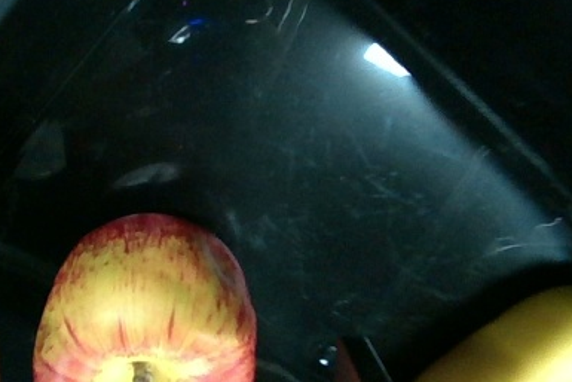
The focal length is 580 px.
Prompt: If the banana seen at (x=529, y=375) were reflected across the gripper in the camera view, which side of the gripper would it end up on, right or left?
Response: left

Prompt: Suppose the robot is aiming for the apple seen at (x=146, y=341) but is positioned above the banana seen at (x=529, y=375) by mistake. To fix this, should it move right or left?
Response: left

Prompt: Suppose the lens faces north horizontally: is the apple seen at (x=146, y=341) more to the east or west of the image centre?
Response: west

